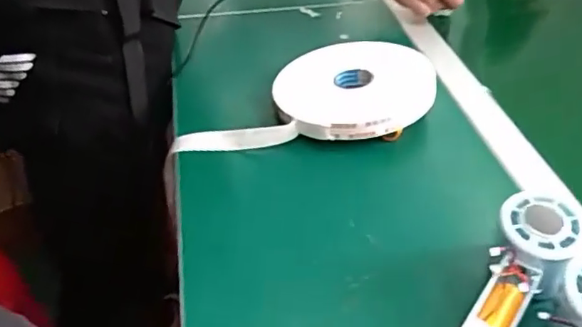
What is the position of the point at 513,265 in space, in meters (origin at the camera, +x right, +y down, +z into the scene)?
(0.151, 0.068, 0.387)

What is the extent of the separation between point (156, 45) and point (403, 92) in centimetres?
27.0

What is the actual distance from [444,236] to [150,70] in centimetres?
35.7

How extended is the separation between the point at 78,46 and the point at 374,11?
39.5 cm

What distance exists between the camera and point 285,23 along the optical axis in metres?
0.743

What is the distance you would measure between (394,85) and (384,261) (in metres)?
0.193

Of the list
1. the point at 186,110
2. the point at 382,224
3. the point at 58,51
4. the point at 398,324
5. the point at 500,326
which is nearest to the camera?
the point at 500,326

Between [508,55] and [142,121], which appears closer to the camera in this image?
[142,121]

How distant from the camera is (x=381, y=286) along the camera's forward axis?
433 mm

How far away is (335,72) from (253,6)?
233 millimetres

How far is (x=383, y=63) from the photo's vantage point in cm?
59.4

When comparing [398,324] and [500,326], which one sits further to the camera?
[398,324]

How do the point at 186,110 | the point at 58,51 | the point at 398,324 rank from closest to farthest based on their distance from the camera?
the point at 398,324, the point at 58,51, the point at 186,110

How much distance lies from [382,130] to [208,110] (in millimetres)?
200

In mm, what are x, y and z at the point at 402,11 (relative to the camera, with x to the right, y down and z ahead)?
(150, -207, 745)

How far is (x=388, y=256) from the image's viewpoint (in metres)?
0.447

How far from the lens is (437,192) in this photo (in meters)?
0.491

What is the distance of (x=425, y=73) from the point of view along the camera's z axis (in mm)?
559

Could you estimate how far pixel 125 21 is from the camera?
563mm

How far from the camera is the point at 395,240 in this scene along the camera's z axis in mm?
456

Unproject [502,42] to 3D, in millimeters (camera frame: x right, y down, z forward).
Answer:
(435, -250, 1132)

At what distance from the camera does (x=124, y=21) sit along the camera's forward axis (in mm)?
561

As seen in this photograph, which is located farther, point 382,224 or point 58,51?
point 58,51
